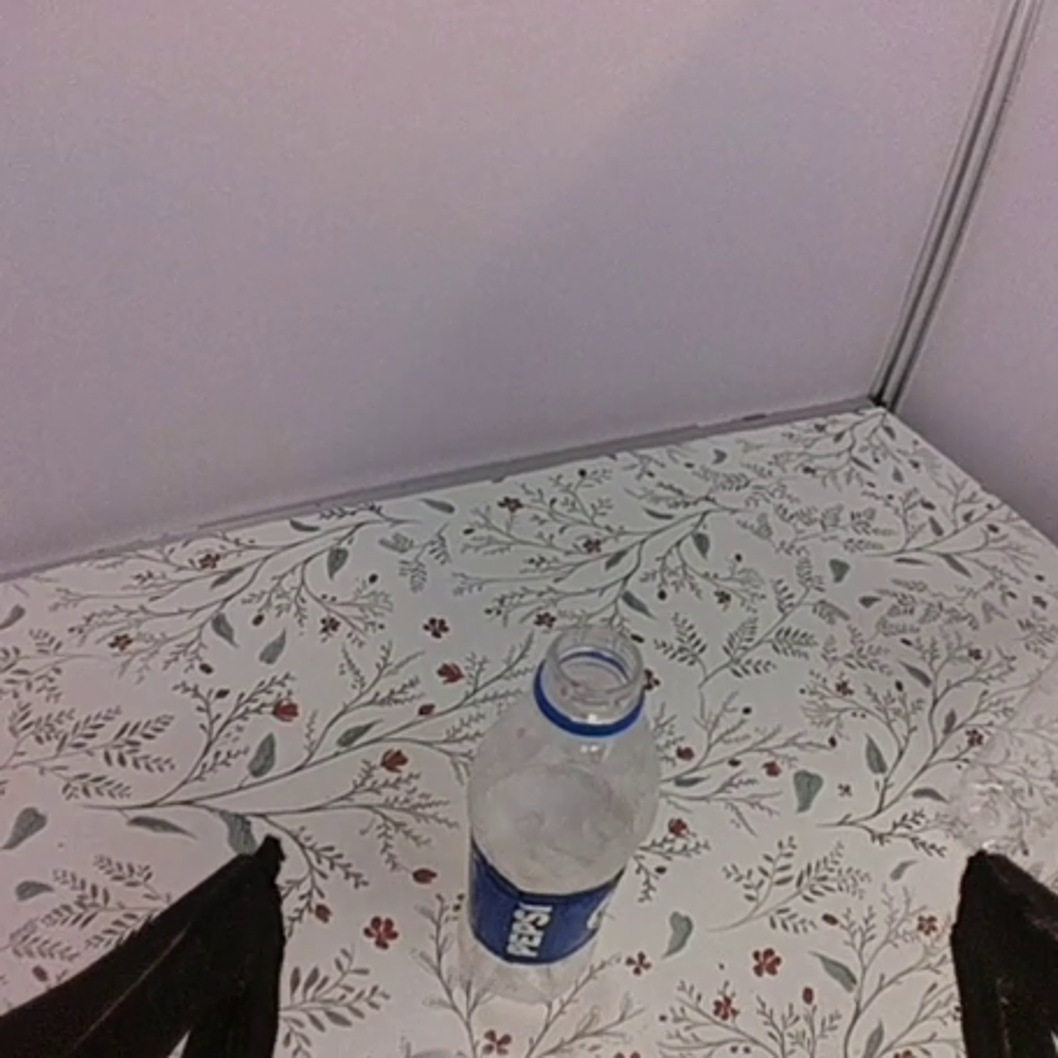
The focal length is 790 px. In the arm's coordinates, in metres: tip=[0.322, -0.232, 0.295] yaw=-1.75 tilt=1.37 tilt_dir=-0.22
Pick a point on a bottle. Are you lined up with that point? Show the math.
Bottle: pixel (564, 776)
Where the gripper would land, going straight down: below the picture
Gap right in the picture ≈ 0.003 m
Gap up in the picture ≈ 0.082 m
Picture right, in the arm's axes = (cos(yaw), sin(yaw)) = (cos(-1.75), sin(-1.75)) = (-0.178, -0.984)
Picture up, in the arm's axes = (-sin(yaw), cos(yaw)) = (0.984, -0.178)
Move = gap right · picture right + gap up · picture up = 0.003 · (-0.178, -0.984) + 0.082 · (0.984, -0.178) = (0.080, -0.018) m
Goal = tip + move = (0.322, -0.232) + (0.080, -0.018) = (0.402, -0.250) m
Distance to move = √(0.080² + (-0.018)²) = 0.082 m
Lined up (within 0.02 m)? 0.082 ≥ 0.02, so no
